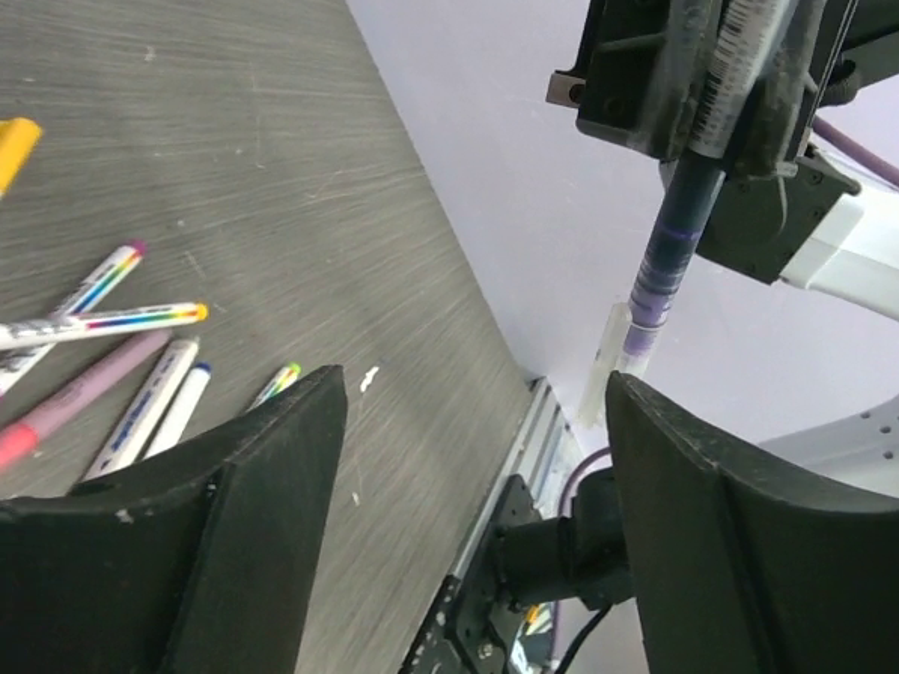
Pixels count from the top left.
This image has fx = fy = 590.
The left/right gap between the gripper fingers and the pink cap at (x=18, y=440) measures 6 inches left.
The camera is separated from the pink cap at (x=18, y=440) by 8 inches.
